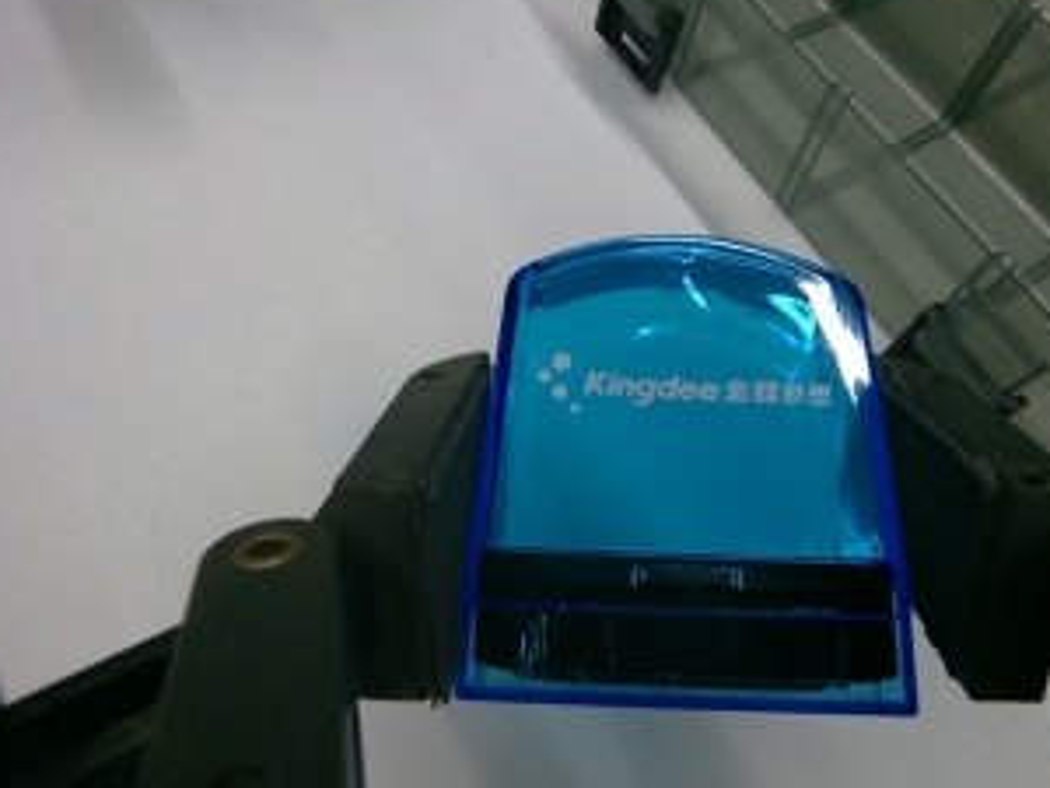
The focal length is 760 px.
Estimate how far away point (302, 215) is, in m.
0.180
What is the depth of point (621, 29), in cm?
20.4
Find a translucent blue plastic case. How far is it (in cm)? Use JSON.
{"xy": [687, 569], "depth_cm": 7.6}
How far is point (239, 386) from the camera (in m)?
0.161
